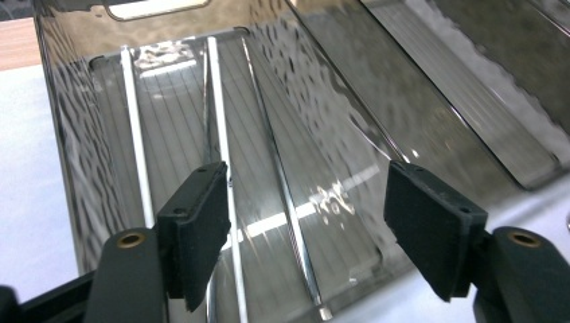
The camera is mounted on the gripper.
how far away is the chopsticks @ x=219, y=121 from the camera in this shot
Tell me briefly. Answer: 0.235 metres.
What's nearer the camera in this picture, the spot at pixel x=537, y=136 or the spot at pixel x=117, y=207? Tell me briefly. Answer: That's the spot at pixel x=117, y=207.
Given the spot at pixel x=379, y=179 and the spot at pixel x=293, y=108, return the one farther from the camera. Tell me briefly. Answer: Farther: the spot at pixel x=293, y=108
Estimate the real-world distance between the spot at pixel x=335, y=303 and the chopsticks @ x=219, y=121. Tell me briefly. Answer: About 0.157 metres, straight-line.
